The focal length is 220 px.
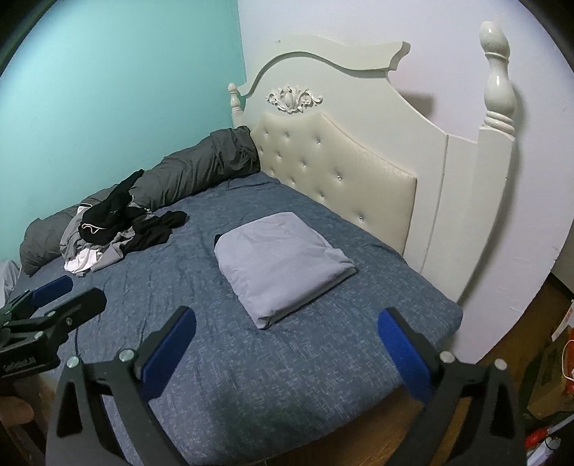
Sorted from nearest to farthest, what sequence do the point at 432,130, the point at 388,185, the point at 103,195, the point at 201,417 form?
the point at 201,417, the point at 432,130, the point at 388,185, the point at 103,195

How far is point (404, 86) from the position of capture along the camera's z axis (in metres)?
0.400

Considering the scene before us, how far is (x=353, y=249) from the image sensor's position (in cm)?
55.8

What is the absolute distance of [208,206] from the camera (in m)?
0.937

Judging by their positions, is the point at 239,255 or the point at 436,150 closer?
the point at 436,150

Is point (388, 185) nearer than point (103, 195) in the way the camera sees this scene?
Yes

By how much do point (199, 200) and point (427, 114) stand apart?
974mm

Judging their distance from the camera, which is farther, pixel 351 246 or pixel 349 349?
pixel 351 246

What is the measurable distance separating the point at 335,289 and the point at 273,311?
5.69 inches

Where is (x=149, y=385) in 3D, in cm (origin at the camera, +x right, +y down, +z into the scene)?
(-5.5, 5.9, 5.9)

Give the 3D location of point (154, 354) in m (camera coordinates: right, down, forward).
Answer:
(-0.055, 0.049, 0.069)

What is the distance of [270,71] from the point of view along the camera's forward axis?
715 mm

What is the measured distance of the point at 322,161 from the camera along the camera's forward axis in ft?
2.234

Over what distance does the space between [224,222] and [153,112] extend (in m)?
0.884

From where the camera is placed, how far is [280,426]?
0.827 ft

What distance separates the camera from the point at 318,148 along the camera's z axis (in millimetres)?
671

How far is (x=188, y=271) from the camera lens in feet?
1.986

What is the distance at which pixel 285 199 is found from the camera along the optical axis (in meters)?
0.862

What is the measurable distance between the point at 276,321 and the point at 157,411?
1.048 feet

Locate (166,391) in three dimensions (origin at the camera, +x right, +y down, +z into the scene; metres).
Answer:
(-0.237, 0.302, 0.301)

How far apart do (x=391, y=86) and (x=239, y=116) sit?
1049 mm

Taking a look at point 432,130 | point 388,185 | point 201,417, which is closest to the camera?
point 201,417

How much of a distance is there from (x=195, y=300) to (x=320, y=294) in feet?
1.020
